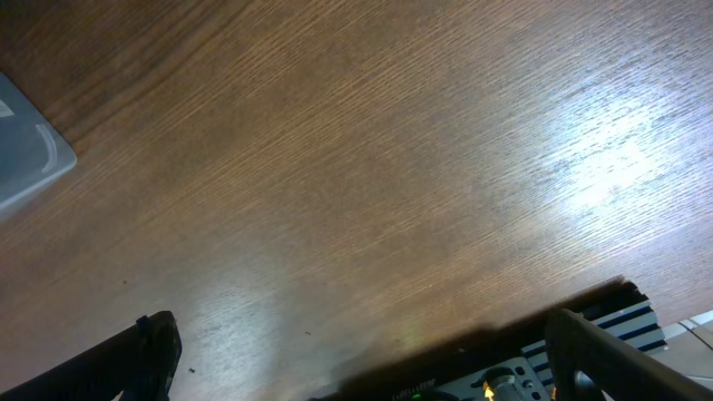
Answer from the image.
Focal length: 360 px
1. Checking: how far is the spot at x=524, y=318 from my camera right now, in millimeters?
308 mm
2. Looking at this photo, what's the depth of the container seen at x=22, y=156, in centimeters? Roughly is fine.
25 cm
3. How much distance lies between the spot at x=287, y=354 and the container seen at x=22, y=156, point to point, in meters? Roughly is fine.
0.26 m
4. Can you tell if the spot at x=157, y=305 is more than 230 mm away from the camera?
yes
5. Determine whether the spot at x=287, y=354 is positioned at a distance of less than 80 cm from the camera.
yes
